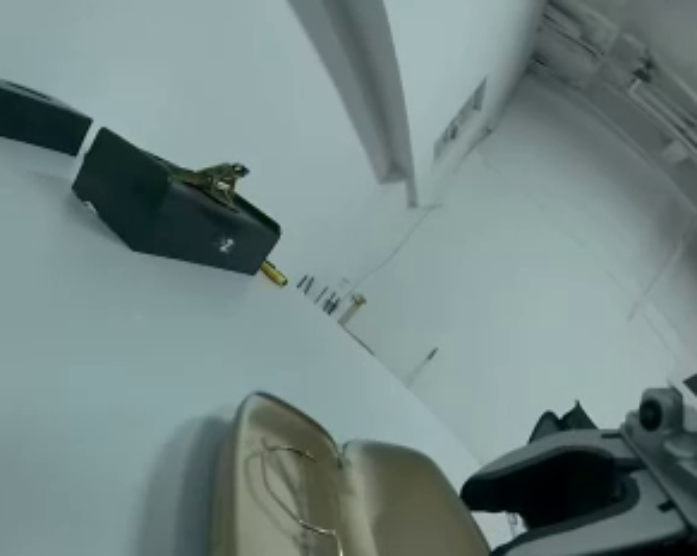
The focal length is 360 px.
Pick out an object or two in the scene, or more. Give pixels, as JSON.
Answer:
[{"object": "glasses case", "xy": [283, 514]}]

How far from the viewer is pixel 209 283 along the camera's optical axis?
0.37 m

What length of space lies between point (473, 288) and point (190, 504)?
9.886 ft

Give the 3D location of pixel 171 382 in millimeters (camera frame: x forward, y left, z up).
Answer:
(180, 98, -55)

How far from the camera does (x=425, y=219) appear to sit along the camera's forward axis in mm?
3063

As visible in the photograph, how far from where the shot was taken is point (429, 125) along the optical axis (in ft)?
6.49

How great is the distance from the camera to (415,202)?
288.9 centimetres

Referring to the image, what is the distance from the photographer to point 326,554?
0.12 metres

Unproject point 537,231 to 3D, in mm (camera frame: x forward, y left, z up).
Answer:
(2925, -1437, 401)

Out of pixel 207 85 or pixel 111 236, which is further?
pixel 207 85

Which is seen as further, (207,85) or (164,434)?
(207,85)

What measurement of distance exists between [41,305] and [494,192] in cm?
320.0

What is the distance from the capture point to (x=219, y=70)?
0.86 metres

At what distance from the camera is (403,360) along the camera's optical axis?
296.3cm

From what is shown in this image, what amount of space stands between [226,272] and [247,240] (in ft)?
0.16

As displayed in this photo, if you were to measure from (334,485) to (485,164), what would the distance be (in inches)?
127.12

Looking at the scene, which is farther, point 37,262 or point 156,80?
point 156,80

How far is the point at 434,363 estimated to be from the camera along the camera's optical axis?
2928mm
